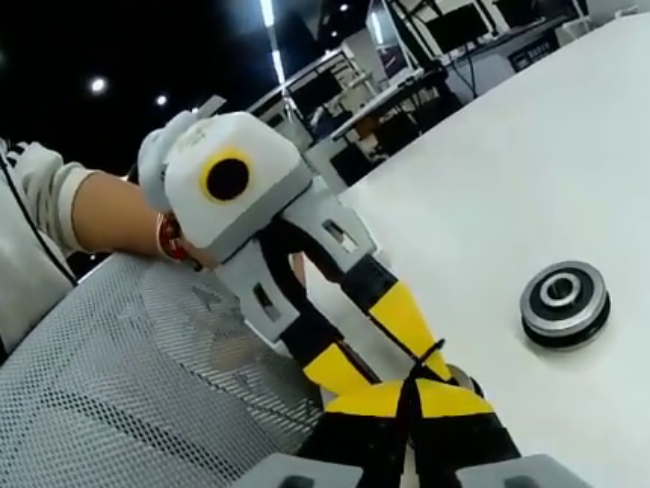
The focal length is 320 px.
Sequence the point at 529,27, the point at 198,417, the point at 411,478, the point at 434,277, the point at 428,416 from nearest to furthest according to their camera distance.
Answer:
1. the point at 428,416
2. the point at 411,478
3. the point at 198,417
4. the point at 434,277
5. the point at 529,27

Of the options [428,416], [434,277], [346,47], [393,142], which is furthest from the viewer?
[346,47]

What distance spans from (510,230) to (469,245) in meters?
0.033

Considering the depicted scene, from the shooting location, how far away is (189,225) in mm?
157

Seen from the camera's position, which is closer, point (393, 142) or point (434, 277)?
point (434, 277)

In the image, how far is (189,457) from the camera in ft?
0.477

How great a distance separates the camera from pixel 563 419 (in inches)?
3.29

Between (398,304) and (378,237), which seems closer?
(398,304)

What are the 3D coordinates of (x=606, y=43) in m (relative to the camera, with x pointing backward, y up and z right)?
(-0.369, 0.432, 0.559)

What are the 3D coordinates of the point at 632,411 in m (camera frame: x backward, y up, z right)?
(-0.061, -0.064, 0.103)

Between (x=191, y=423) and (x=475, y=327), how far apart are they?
0.600 feet

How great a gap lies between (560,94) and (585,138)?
0.182 meters

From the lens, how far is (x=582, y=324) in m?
0.093

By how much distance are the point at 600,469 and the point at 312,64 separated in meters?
6.056

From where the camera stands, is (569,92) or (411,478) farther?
(569,92)

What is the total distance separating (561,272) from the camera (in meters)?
0.116

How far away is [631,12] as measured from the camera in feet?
2.683

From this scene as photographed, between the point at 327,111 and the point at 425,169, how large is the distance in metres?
3.730

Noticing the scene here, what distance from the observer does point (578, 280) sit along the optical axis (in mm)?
104

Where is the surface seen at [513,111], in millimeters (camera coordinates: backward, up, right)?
(-385, 201, 271)

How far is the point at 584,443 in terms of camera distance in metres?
0.069

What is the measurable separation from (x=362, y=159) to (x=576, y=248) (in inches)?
158.31

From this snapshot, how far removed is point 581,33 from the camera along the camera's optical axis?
1283mm
